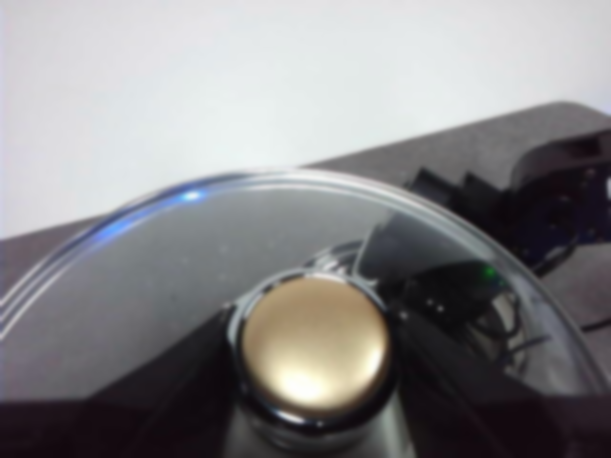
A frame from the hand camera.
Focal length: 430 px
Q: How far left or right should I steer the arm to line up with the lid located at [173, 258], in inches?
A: Left by 2.4 inches.
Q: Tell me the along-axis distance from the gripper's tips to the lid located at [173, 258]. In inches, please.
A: 2.4 inches.
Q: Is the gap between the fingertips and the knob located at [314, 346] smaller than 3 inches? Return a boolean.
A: True
